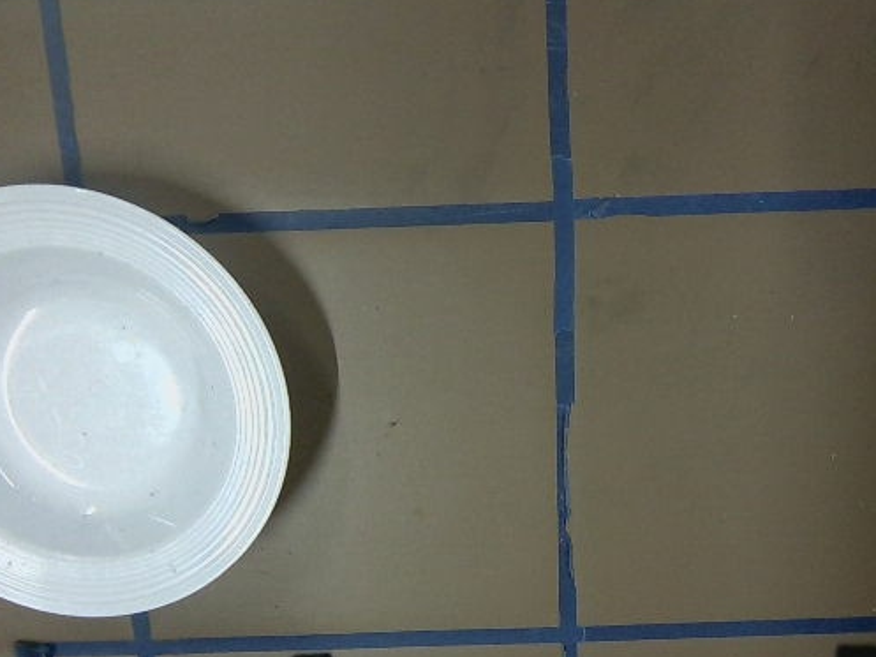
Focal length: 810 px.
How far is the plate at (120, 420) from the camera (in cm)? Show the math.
Physical size ≈ 21.4 cm
Edge pixels: (120, 201), (120, 613)
Apparent size = 613 - 201 = 412 px
Distance = focal length · physical size / apparent size = 810 · 21.4 / 412 = 42.1 cm
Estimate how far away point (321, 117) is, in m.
0.40
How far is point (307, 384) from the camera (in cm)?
43.2
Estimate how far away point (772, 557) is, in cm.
45.7
